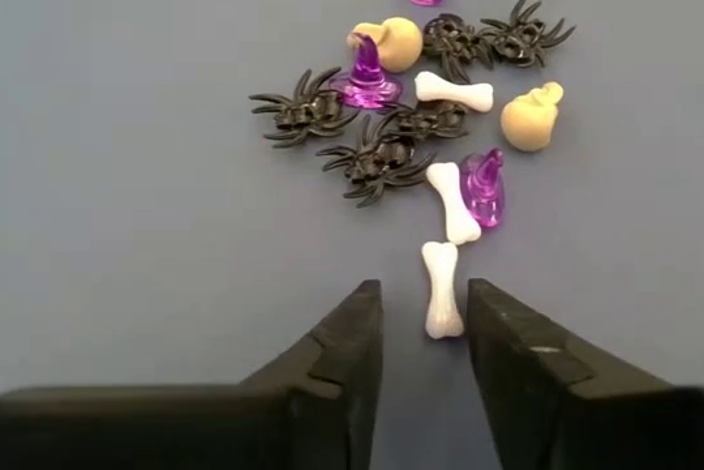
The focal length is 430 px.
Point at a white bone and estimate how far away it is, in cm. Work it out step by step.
Position in the image: (433, 89)
Edge pixels: (416, 85), (492, 98)
Size in the image = √((492 − 416)² + (98 − 85)²) = 77 px
Actual size ≈ 2.4 cm
Distance from the camera = focal length × actual size ÷ size in the image = 430 × 2.4 ÷ 77 = 13.4 cm
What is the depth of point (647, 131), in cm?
13.2
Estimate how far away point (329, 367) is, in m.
0.064
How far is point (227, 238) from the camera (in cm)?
11.5
